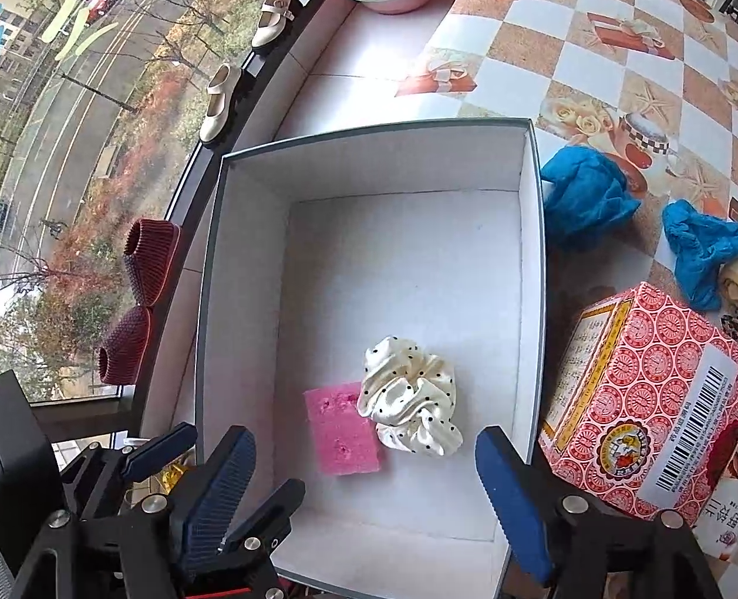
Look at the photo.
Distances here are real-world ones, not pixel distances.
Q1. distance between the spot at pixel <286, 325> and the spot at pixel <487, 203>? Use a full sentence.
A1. The 3D distance between the spot at pixel <286, 325> and the spot at pixel <487, 203> comes to 16.3 cm.

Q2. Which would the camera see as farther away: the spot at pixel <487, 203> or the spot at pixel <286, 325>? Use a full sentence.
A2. Checking the spot at pixel <487, 203> against the spot at pixel <286, 325>, the farther from the camera turns out to be the spot at pixel <286, 325>.

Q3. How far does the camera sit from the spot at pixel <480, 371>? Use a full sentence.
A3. In this image, the depth of the spot at pixel <480, 371> is roughly 21.1 cm.

